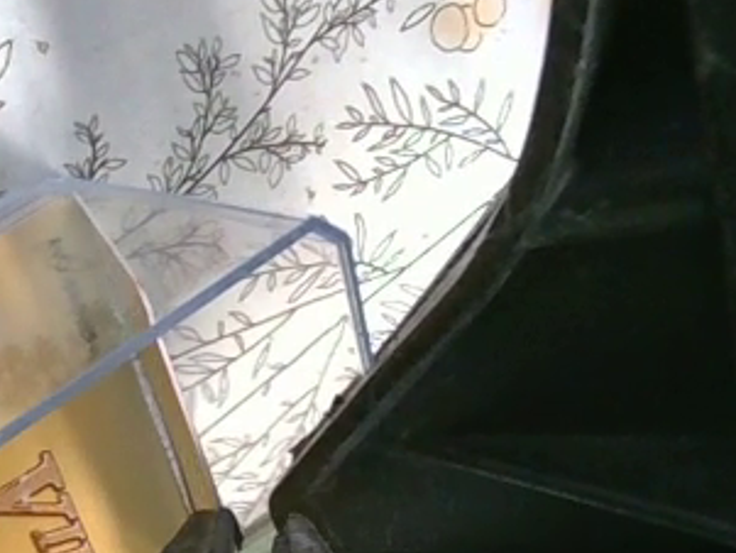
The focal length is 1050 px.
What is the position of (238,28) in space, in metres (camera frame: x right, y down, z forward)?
(-0.023, -0.043, 0.189)

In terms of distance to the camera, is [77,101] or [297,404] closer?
[77,101]

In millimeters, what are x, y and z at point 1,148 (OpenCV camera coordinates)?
(-60, -21, 169)

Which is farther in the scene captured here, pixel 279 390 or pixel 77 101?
pixel 279 390

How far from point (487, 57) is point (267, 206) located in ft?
0.188

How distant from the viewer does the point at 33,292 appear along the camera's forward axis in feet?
0.518

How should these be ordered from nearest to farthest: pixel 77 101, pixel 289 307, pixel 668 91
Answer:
1. pixel 668 91
2. pixel 77 101
3. pixel 289 307

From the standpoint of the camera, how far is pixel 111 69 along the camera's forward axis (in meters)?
0.177

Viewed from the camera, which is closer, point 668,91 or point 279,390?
point 668,91

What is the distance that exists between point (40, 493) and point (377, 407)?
2.71 inches

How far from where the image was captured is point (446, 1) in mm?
214

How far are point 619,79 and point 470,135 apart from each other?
0.133m

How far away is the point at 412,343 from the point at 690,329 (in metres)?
0.032

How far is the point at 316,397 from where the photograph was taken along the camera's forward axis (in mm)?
224

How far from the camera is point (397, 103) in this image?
214mm

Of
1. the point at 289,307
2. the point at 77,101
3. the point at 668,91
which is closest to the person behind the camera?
the point at 668,91

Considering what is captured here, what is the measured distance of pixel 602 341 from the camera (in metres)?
0.119

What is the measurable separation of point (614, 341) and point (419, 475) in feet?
0.120

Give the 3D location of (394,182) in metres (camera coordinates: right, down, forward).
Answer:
(0.005, -0.019, 0.219)

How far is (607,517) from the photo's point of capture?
0.133 m

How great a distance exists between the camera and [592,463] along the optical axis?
0.127 meters

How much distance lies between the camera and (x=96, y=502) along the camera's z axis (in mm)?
179
